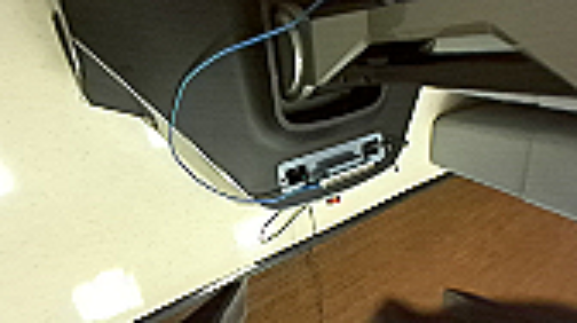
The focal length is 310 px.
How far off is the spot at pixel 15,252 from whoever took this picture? About 65.6 centimetres from the camera.
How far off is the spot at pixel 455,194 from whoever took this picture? About 139.5 centimetres from the camera.
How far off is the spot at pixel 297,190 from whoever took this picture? About 50.7 centimetres from the camera.
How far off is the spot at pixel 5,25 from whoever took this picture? About 54.7 centimetres from the camera.
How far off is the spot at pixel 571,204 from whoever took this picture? About 83.8 centimetres from the camera.
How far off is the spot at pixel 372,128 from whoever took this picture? About 57.4 centimetres from the camera.
